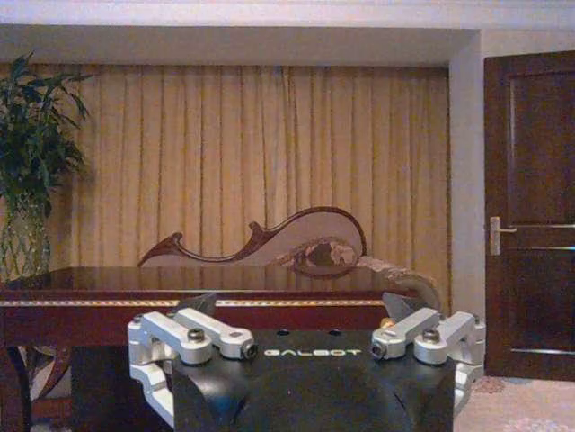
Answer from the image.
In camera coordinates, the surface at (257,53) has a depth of 276 centimeters.
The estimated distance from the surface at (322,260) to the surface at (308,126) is 139 centimeters.
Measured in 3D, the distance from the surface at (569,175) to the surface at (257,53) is 230 centimeters.
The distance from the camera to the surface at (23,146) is 232 centimeters.
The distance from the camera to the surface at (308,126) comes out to 313 centimeters.
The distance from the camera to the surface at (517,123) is 219 centimeters.
